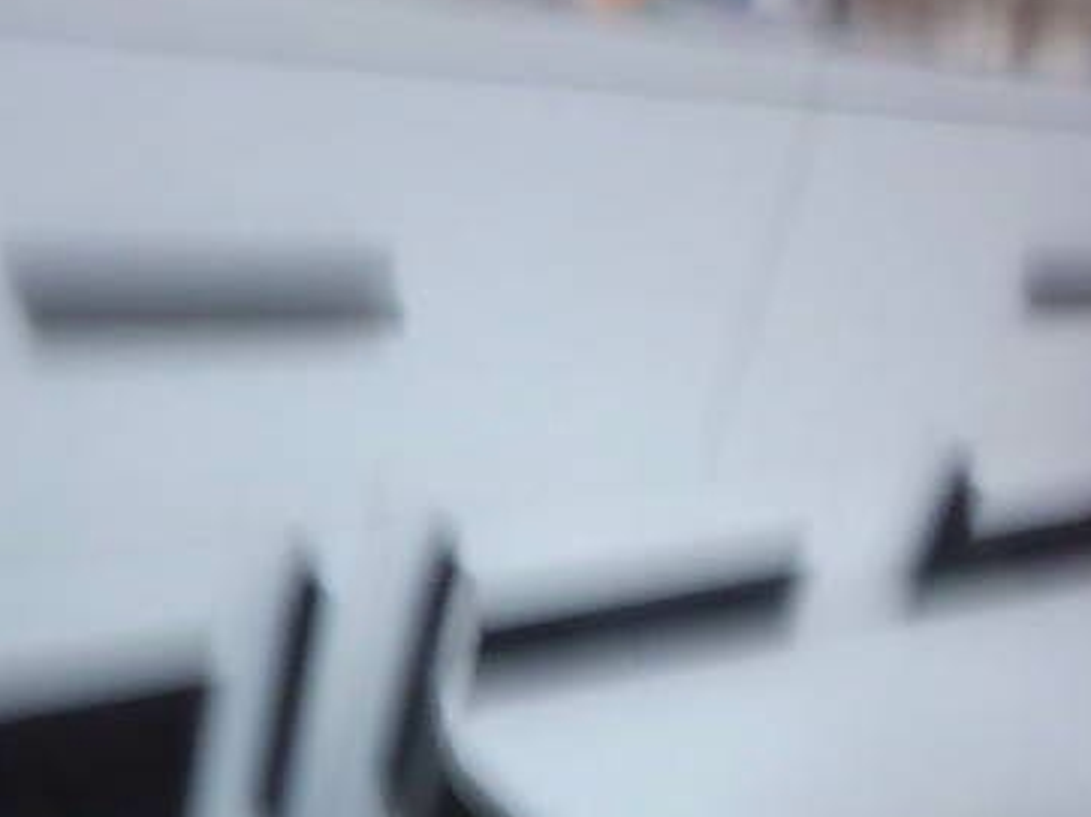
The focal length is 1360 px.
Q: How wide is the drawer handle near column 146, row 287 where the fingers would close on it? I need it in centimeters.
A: roughly 3 centimeters
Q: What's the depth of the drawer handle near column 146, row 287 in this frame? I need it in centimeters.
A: roughly 48 centimeters
